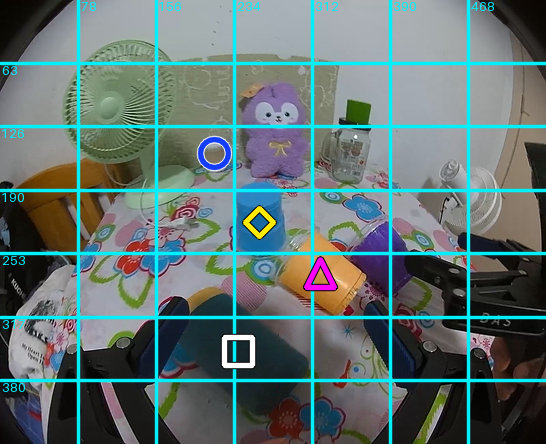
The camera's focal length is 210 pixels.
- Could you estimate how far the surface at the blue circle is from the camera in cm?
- 44.2 cm
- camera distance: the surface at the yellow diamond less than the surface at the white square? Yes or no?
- no
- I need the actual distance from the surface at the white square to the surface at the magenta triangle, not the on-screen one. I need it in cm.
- 10.2 cm
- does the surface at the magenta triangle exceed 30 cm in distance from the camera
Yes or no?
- no
